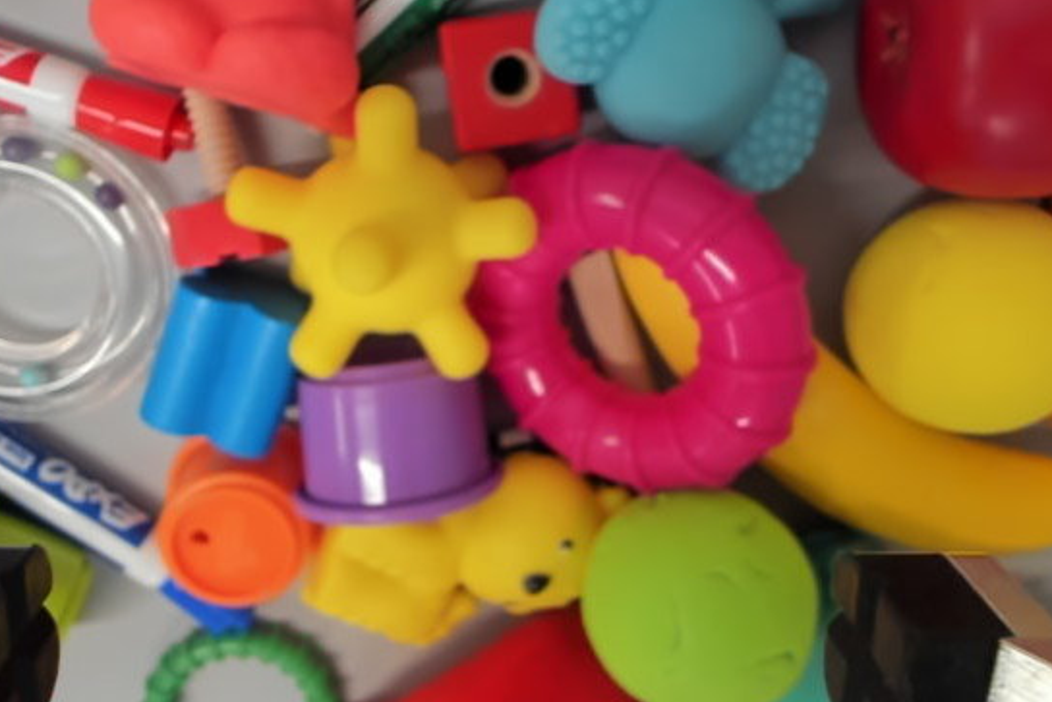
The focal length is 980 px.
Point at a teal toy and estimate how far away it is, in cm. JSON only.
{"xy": [668, 20], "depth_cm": 22.6}
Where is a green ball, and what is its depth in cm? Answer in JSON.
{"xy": [701, 596], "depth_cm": 23.6}
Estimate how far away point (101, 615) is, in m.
0.316
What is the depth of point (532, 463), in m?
0.283
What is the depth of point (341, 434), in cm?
25.1
